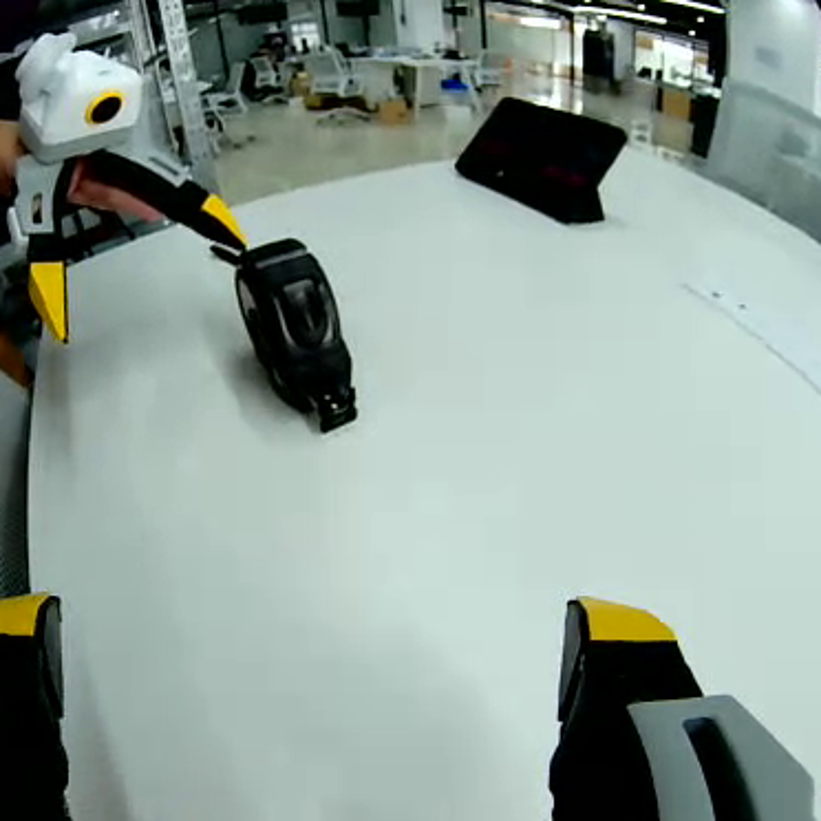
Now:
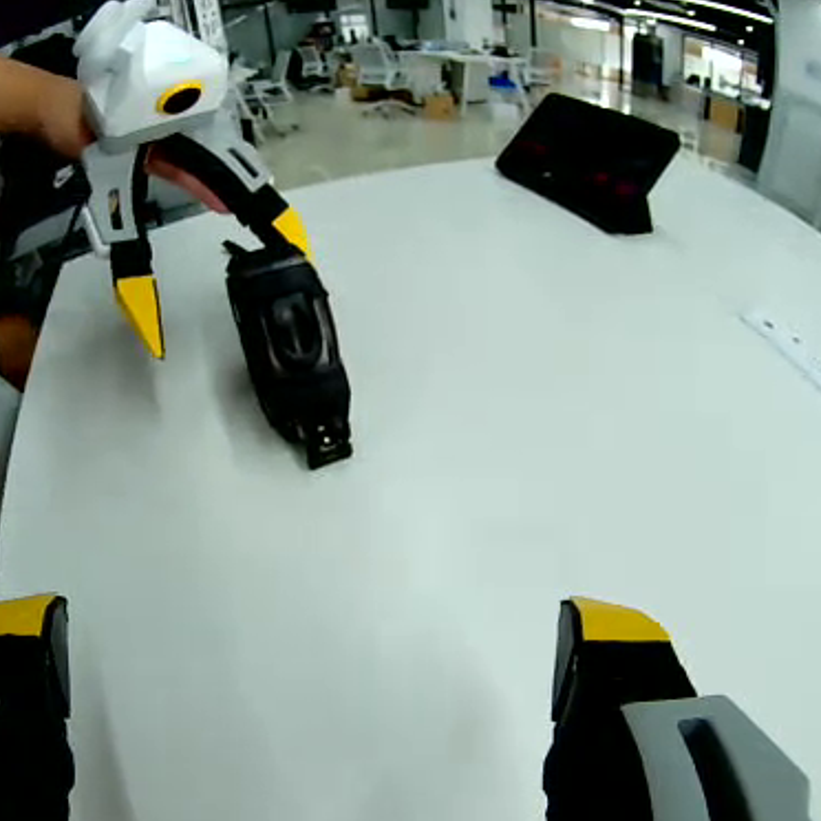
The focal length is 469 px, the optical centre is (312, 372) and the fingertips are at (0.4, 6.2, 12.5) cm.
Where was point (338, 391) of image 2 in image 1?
[341, 364]
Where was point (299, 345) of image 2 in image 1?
[311, 323]
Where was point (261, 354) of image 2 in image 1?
[274, 333]
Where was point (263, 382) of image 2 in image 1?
[274, 360]
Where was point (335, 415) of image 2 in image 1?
[340, 384]
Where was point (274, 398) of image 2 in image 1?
[285, 372]
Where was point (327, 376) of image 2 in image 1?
[331, 351]
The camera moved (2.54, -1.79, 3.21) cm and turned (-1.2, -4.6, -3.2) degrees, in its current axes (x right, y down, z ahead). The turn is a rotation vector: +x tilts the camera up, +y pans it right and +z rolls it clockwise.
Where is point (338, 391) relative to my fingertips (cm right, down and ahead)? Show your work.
In image 1: (341, 364)
Lens distortion: small
With the camera's turn undone = (341, 364) rotated by (1.2, 4.6, 3.2) degrees = (380, 357)
Disparity in x = 380 − 338 = 42 px
Pixels from centre = 380 − 312 = 68 px
Depth = (focal length × move right − pixels from centre × move ahead) / disparity = (469 × 2.54 − 68 × 3.21) / 42 = (1191.26 − 218.28) / 42 = 972.98 / 42 = 23.2 cm
Right of the camera = (x − centre x) × depth / focal length = (338 − 312) × 23.2 / 469 = 1.3 cm
Down from the camera = (y − centre y) × depth / focal length = (391 − 372) × 23.2 / 469 = 0.9 cm
From the fingertips = (right, down, depth) − fingertips = (1.3, 0.9, 23.2) − (0.4, 6.2, 12.5) = (0.9, -5.3, 10.7) cm
Between the fingers? no
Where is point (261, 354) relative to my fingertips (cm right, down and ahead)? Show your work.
In image 1: (274, 333)
Lens distortion: small
With the camera's turn undone = (274, 333) rotated by (1.2, 4.6, 3.2) degrees = (314, 322)
Disparity in x = 314 − 261 = 53 px
Pixels from centre = 314 − 312 = 2 px
Depth = (focal length × move right − pixels from centre × move ahead) / disparity = (469 × 2.54 − 2 × 3.21) / 53 = (1191.26 − 6.42) / 53 = 1184.84 / 53 = 22.4 cm
Right of the camera = (x − centre x) × depth / focal length = (261 − 312) × 22.4 / 469 = -2.4 cm
Down from the camera = (y − centre y) × depth / focal length = (354 − 372) × 22.4 / 469 = -0.9 cm
From the fingertips = (right, down, depth) − fingertips = (-2.4, -0.9, 22.4) − (0.4, 6.2, 12.5) = (-2.8, -7.1, 9.9) cm
Between the fingers? no
